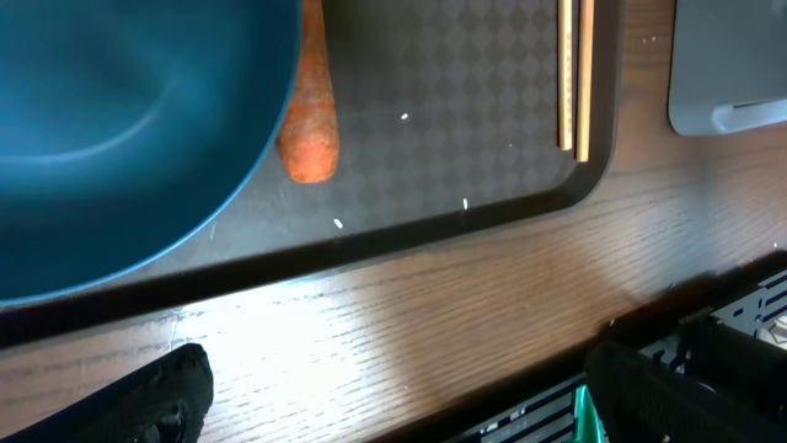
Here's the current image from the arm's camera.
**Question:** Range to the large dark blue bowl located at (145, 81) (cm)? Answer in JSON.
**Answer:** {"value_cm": 16.8}

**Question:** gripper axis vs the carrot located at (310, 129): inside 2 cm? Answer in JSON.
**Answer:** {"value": false}

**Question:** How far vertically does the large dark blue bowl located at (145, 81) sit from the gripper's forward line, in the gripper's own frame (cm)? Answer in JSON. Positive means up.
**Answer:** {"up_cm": 5.2}

